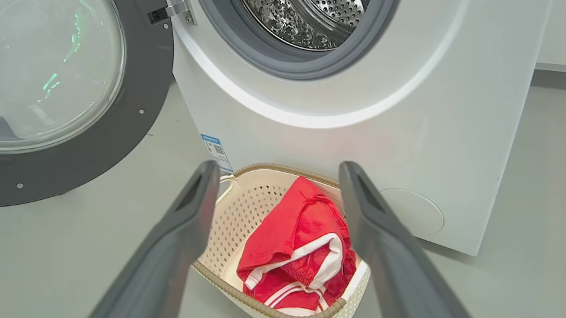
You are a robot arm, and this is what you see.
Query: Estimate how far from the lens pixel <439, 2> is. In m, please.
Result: About 0.329 metres.
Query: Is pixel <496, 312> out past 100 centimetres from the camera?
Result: No
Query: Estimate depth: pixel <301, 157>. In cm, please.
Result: I'd say 56.5 centimetres.
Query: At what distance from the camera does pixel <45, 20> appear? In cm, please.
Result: The camera is 34.3 centimetres from pixel <45, 20>.
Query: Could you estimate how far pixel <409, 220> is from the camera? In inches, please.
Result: Around 20.4 inches.
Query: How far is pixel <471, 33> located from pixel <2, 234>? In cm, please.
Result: Roughly 116.7 centimetres in a straight line.
